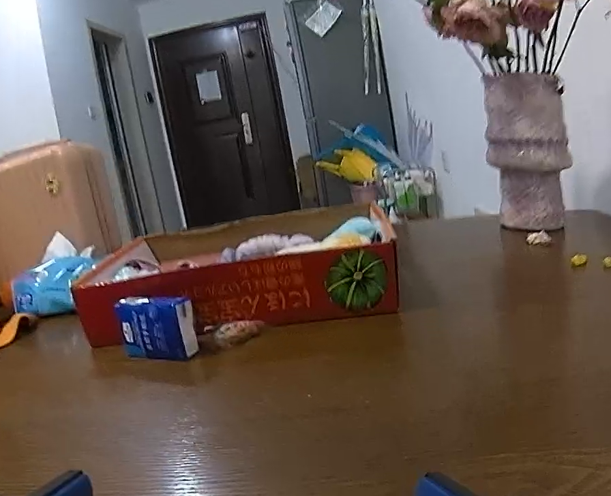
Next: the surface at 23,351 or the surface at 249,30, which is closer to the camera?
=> That would be the surface at 23,351.
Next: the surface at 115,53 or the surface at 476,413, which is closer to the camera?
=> That would be the surface at 476,413.
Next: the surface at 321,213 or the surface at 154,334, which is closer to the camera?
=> That would be the surface at 154,334.
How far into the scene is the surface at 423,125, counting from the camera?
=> 2.398 meters, roughly.
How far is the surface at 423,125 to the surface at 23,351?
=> ~2.198 meters
